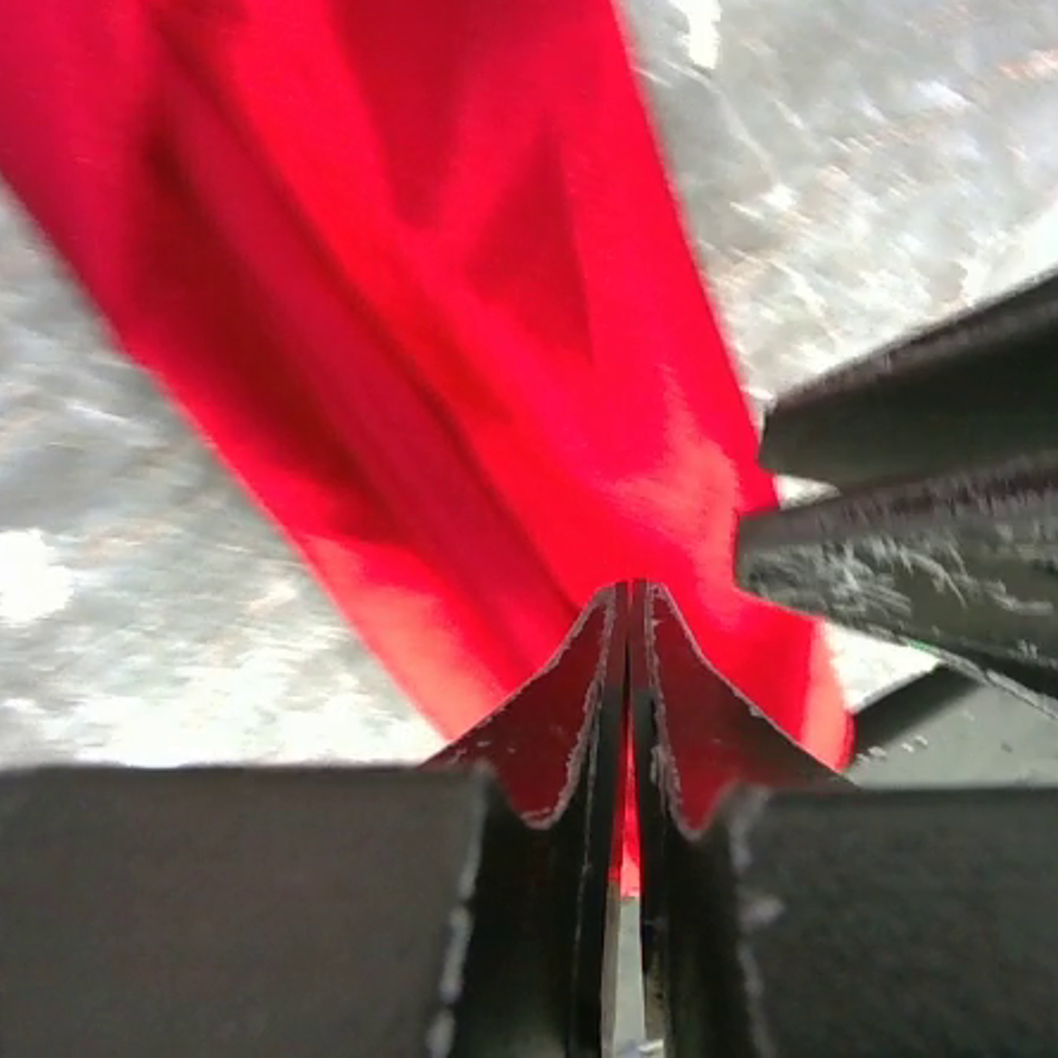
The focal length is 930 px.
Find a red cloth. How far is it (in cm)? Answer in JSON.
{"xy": [414, 276], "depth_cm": 14.8}
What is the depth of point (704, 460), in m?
0.188
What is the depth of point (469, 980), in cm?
3.4
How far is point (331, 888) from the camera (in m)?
0.031
